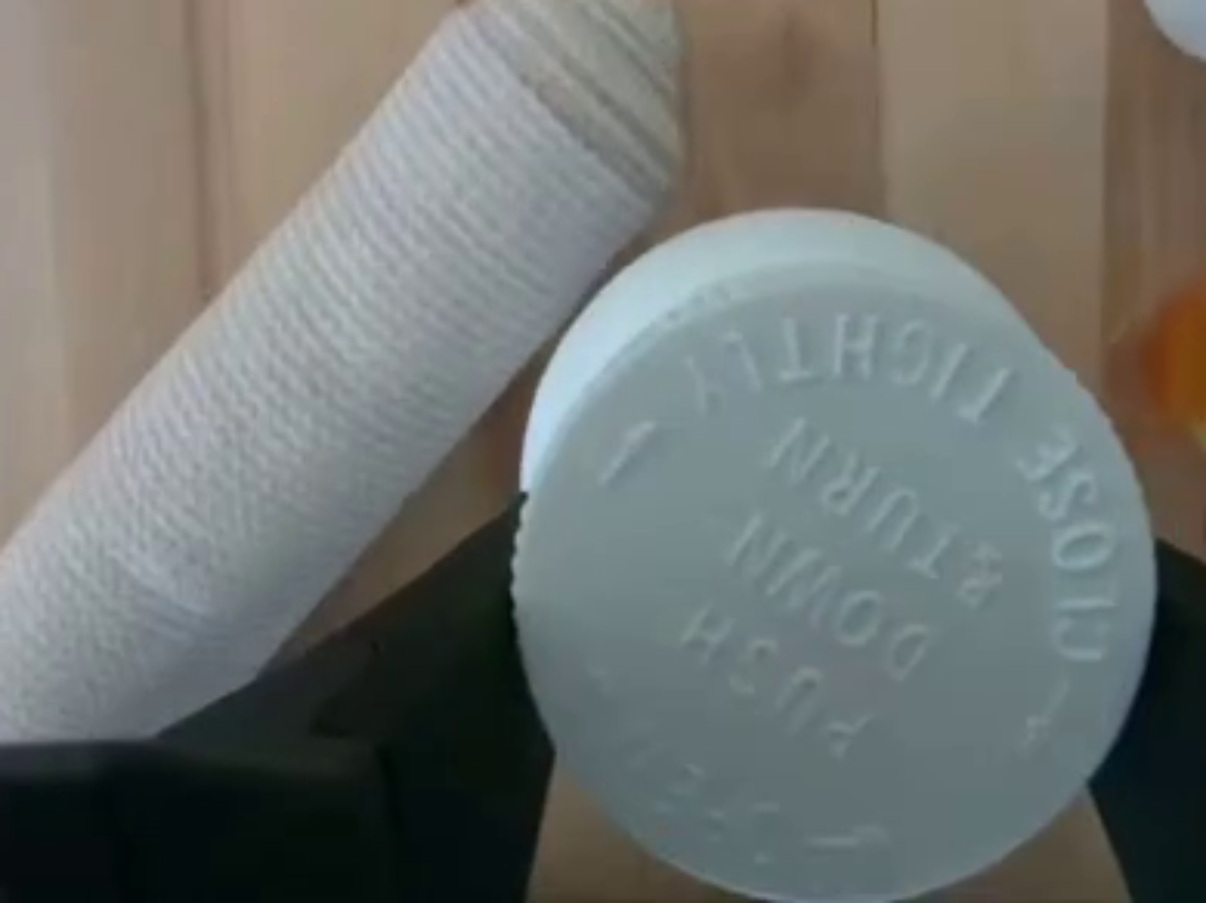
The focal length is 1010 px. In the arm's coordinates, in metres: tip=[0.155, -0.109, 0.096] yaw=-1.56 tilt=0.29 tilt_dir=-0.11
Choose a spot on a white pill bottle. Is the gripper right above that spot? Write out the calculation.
White pill bottle: pixel (833, 558)
Where the gripper would land: (806, 540)
Offset right in the picture ~ -0.002 m
Offset up in the picture ~ 0.007 m
Picture right, in the arm's axes = (cos(yaw), sin(yaw)) = (cos(-1.56), sin(-1.56)) = (0.011, -1.000)
Picture up, in the arm's axes = (-sin(yaw), cos(yaw)) = (1.000, 0.011)
Move = offset right * picture right + offset up * picture up = -0.002 * (0.011, -1.000) + 0.007 * (1.000, 0.011) = (0.007, 0.002) m
Goal = tip + move = (0.155, -0.109) + (0.007, 0.002) = (0.162, -0.107) m
Length of the move = sqrt(0.007**2 + 0.002**2) = 0.007 m
Lined up (within 0.02 m)? 0.007 < 0.02, so yes
